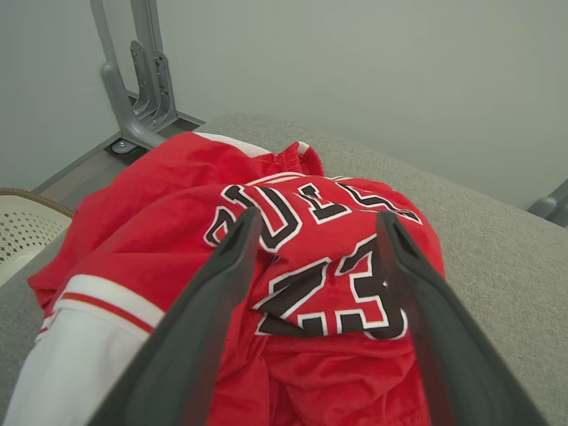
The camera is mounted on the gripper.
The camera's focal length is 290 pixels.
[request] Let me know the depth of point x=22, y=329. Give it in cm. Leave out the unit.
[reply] 18.5
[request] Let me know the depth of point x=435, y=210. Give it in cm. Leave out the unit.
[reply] 28.7
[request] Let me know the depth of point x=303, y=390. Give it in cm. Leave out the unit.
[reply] 15.3
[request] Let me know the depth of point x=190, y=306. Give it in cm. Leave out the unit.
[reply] 7.1
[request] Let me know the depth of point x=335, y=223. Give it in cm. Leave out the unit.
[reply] 15.0
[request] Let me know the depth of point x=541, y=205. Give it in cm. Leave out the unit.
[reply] 55.3
